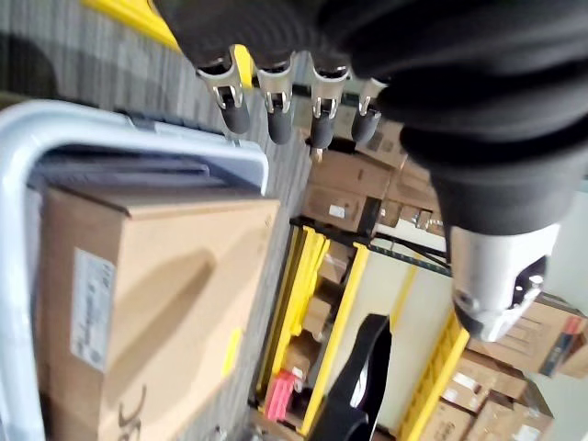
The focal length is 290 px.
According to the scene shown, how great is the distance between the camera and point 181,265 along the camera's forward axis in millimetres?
292

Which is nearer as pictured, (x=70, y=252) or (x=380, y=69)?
(x=380, y=69)

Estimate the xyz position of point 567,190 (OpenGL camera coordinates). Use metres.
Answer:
(0.061, 0.011, -0.066)

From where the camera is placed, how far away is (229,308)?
0.425 meters

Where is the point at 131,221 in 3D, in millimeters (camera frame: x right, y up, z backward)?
(-130, 13, -222)

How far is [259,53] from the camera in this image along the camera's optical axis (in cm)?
9.0

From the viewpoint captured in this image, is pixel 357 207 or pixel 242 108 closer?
pixel 242 108

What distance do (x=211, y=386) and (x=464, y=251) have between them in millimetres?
479

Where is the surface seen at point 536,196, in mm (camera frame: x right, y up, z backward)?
(55, 10, -67)

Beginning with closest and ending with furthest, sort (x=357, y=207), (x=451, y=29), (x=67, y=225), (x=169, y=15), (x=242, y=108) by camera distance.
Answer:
(x=451, y=29) → (x=169, y=15) → (x=242, y=108) → (x=67, y=225) → (x=357, y=207)

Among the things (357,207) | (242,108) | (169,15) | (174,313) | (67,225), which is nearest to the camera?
(169,15)

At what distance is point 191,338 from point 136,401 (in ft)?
0.264

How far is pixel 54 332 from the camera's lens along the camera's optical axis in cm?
25.1

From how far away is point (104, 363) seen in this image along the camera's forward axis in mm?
246

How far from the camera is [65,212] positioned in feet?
0.733

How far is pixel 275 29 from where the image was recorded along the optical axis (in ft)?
0.232

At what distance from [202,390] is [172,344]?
159 mm

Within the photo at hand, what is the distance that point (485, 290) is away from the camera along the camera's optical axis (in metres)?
0.094

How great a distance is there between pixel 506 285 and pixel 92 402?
0.329 m

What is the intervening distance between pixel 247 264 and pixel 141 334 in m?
0.185

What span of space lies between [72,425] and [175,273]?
16.9 cm

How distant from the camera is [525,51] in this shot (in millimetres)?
47
